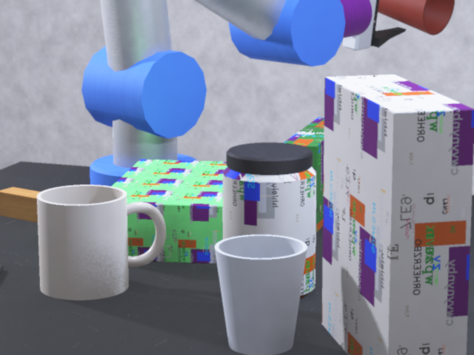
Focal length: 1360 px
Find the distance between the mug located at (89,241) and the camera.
4.0 feet
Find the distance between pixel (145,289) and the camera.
4.1 feet
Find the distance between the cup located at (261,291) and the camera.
3.5 feet
